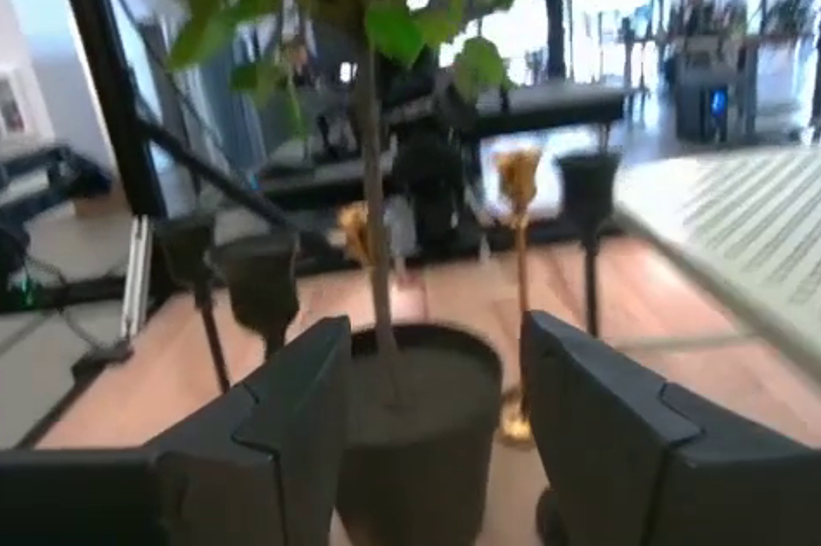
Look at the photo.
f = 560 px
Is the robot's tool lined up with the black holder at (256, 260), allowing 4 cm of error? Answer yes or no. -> No.
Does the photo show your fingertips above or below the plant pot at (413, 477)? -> Above.
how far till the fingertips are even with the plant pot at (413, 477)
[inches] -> 4.2 in forward.
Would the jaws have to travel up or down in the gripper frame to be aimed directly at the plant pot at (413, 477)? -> Down.
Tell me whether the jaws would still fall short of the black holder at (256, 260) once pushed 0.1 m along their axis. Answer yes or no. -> No.
